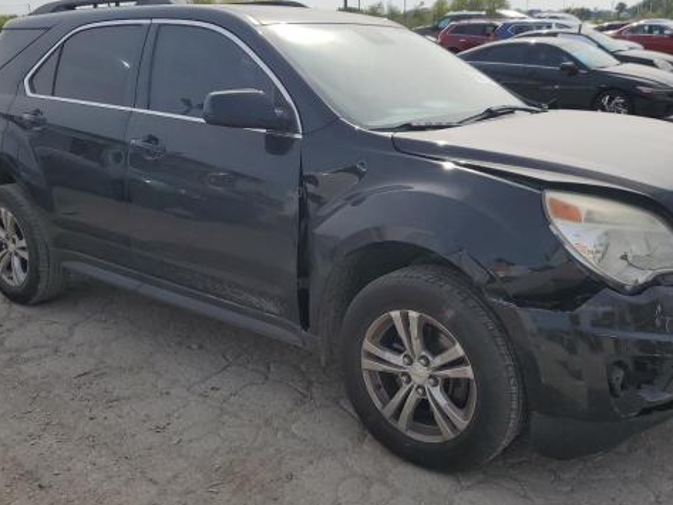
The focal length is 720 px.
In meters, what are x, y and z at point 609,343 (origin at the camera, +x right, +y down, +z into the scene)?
(0.88, 0.29, 2.29)

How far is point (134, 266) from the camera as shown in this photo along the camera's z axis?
3804 mm

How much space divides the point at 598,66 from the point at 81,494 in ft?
34.7

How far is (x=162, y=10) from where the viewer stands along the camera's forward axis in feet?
12.1

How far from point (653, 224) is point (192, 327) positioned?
2.70 meters

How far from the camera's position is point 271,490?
2747mm

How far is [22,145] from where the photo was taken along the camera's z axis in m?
4.23

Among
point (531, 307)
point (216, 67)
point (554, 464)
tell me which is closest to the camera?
point (531, 307)

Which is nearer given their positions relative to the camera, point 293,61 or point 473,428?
point 473,428

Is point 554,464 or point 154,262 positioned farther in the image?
point 154,262

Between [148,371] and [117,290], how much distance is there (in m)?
1.29

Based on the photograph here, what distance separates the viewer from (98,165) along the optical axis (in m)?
3.77

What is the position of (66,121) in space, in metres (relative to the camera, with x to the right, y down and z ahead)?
(-1.48, -0.72, 3.96)

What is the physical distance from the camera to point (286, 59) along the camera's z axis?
3.14 metres

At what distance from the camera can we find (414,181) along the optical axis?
266 centimetres

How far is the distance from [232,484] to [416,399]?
2.55 feet

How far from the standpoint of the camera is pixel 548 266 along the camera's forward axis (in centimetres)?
234

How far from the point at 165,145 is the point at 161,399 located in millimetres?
1204

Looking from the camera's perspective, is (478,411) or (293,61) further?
(293,61)

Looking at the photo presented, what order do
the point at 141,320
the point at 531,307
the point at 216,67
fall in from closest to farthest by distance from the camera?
1. the point at 531,307
2. the point at 216,67
3. the point at 141,320

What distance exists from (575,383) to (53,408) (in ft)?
7.71

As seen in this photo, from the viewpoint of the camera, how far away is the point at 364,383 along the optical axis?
2.88 metres

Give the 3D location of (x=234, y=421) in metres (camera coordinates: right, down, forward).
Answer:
(-0.46, 0.76, 3.24)
